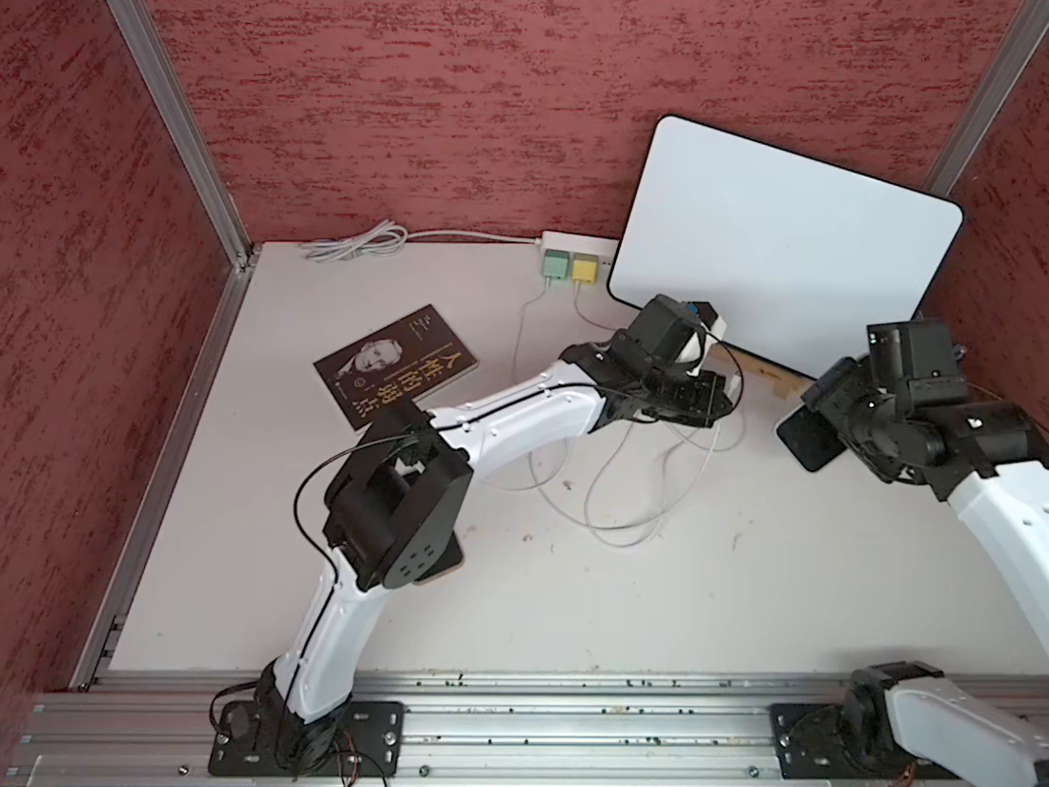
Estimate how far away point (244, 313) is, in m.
1.144
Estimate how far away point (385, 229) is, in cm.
120.2
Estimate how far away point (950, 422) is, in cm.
52.3
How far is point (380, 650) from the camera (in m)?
0.804
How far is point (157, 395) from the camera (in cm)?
101.2
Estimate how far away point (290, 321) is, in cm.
112.1
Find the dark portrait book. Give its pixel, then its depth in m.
(421, 340), 1.089 m
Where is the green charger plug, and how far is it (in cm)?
(555, 262), 118.2 cm
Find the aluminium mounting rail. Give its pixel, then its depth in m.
(207, 731), 0.741 m
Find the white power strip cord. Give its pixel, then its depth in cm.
(381, 238), 121.7 cm
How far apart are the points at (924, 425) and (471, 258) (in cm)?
82.3
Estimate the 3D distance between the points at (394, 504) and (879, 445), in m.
0.439
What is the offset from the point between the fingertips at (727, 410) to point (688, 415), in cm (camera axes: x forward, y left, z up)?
-8.0, 6.7, 0.6
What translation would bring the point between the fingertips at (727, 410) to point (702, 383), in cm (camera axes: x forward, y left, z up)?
-8.1, 5.1, 4.2
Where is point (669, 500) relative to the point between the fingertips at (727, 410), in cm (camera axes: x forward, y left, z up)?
5.6, 6.2, -12.9
